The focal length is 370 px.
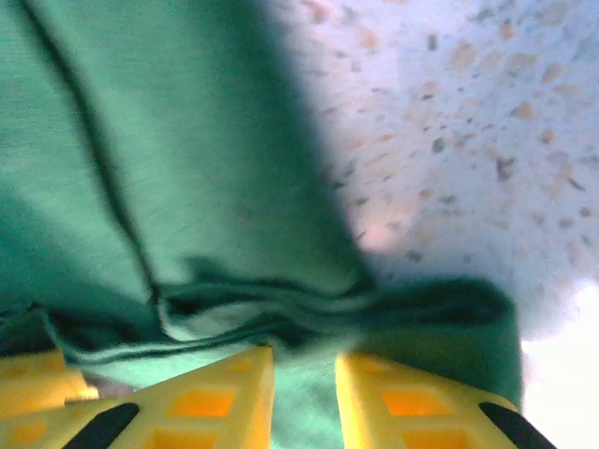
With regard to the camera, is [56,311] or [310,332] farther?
[56,311]

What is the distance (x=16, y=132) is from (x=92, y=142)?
0.067 ft

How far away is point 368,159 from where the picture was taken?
62 millimetres

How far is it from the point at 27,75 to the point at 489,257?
96 millimetres

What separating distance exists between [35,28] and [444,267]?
8.8 centimetres

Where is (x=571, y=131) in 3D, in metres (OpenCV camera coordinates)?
(0.035, -0.013, 0.047)

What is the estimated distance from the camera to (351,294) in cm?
8.0

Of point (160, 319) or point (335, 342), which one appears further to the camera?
point (160, 319)

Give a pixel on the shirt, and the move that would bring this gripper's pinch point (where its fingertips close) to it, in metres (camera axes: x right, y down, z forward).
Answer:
[188,187], offset (-0.026, -0.044, -0.013)

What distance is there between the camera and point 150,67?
6.6 cm

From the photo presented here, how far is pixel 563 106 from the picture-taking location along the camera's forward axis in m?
0.05

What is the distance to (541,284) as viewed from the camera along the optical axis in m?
0.06

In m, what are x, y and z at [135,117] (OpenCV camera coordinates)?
(-0.033, -0.022, 0.073)

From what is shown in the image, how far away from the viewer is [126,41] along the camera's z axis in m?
0.06

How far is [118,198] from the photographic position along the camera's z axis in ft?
0.29

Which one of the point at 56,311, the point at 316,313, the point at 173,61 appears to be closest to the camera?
the point at 173,61

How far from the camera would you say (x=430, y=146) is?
5.6 centimetres

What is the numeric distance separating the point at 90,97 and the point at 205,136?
0.086ft
